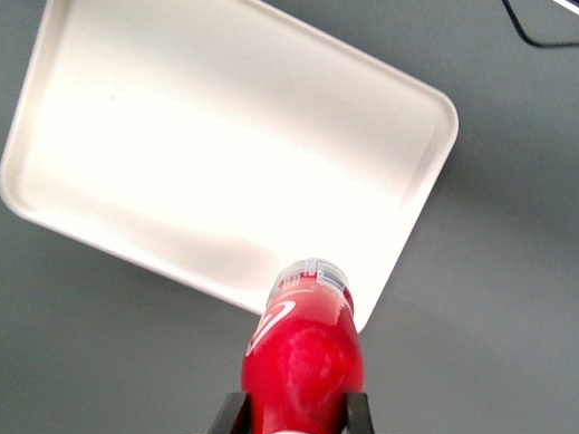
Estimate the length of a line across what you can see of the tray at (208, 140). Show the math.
Physical size ~ 37.4 cm
Edges: (30, 64), (414, 221)
Size in pixels = sqrt((414 - 30)**2 + (221 - 64)**2) = 415 px
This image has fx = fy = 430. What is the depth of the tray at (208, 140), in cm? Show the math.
Depth = focal length * physical size / size in pixels = 430 * 37.4 / 415 = 38.8 cm
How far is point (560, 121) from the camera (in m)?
0.411
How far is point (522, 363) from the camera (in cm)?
46.9
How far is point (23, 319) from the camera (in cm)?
42.9
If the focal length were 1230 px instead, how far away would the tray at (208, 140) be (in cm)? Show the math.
Depth = focal length * physical size / size in pixels = 1230 * 37.4 / 415 = 110.8 cm
